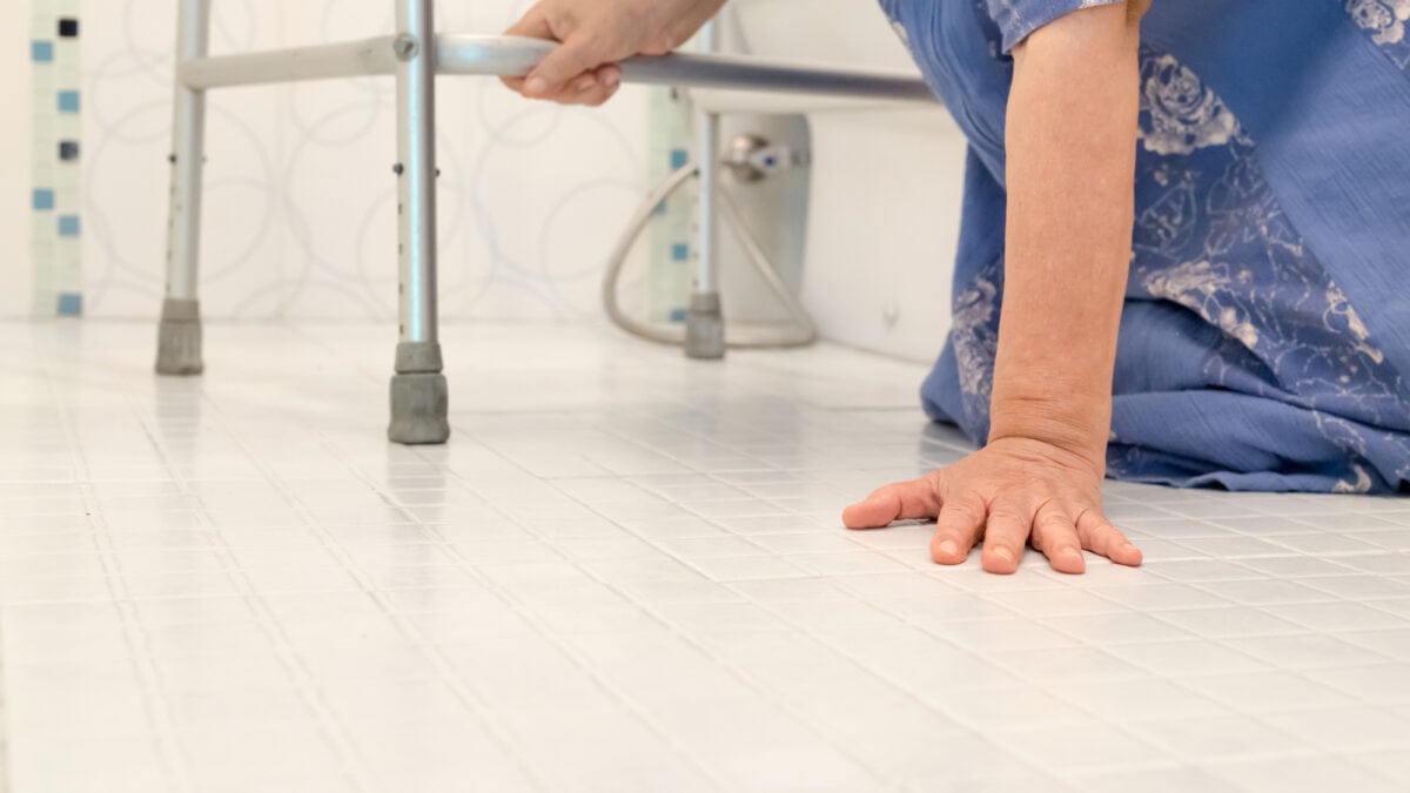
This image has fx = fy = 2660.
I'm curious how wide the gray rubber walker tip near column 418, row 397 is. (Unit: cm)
3.3 cm
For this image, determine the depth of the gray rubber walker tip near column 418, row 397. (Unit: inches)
60.6 in
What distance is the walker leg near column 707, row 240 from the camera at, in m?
2.143 m
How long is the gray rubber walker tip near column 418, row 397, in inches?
2.3 in
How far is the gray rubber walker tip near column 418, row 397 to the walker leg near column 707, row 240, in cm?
64.0 cm
